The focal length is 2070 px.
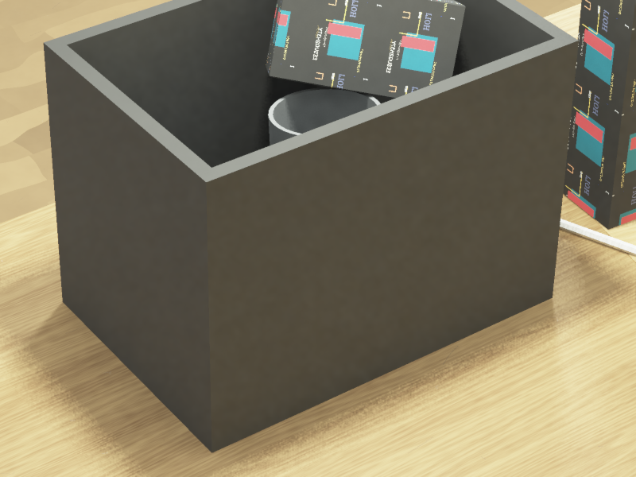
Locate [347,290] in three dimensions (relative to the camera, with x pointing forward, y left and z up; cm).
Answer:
(138.4, -1.9, -3.5)

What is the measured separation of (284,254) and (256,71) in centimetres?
21.7

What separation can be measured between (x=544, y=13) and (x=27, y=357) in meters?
1.89

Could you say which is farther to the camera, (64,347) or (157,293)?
(64,347)

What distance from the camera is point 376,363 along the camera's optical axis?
1.44 metres

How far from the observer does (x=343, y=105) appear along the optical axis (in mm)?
1439

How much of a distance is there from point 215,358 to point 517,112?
0.27 meters

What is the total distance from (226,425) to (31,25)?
1.88 metres

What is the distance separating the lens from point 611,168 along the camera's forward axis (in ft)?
5.14

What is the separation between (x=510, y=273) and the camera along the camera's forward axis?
4.865 ft

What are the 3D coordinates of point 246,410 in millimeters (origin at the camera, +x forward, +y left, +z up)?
(1384, 48, -115)

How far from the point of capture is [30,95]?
300.3 centimetres

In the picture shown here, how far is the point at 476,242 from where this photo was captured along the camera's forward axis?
1.44 meters

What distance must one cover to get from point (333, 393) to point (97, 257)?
189mm

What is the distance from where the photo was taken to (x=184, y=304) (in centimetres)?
134.2

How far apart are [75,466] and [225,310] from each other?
15.4cm

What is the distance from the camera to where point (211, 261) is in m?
1.29

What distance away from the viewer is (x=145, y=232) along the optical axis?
1353mm

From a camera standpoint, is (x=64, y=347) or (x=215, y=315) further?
(x=64, y=347)

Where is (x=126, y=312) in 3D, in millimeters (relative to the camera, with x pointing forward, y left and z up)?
(1424, 132, -51)
